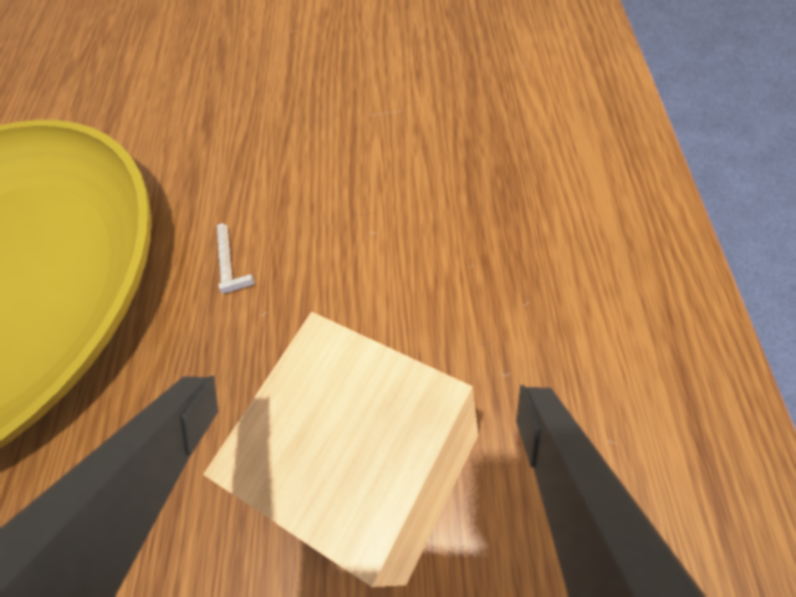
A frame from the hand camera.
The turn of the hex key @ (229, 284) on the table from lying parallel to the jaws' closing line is 74 deg.
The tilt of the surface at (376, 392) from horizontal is 0 deg.
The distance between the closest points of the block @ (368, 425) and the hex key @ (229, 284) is 7.2cm.
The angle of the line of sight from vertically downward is 30 deg.
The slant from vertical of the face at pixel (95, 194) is 70 deg.
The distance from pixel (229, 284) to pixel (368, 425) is 13.5cm.
